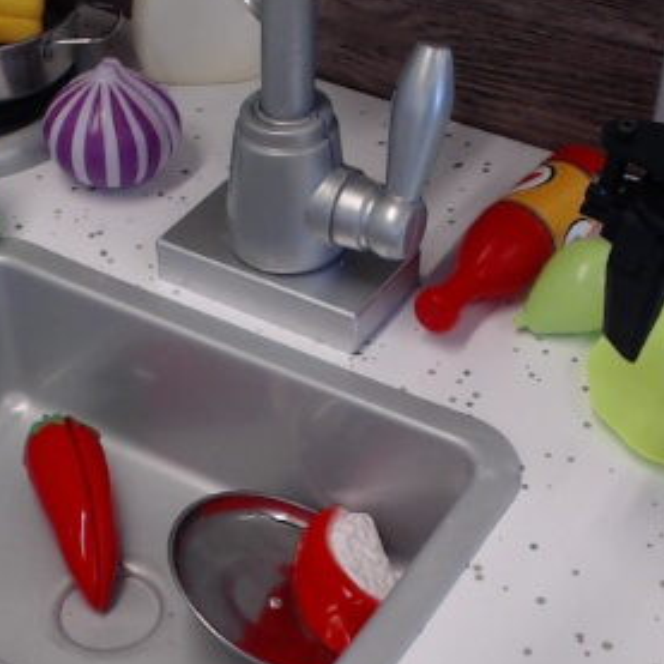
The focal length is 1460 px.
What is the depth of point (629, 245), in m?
0.40
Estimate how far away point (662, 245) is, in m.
0.39
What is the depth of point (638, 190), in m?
0.40
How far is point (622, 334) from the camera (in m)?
0.42
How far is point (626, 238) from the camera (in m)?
0.40
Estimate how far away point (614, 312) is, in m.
0.42
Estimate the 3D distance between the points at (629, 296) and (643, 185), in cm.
3.3
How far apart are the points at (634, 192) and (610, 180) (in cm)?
0.8
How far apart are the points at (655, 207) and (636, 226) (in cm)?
0.8
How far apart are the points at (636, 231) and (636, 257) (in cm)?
0.9
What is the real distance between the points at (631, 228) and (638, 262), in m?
0.01
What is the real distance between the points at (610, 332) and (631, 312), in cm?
1.1
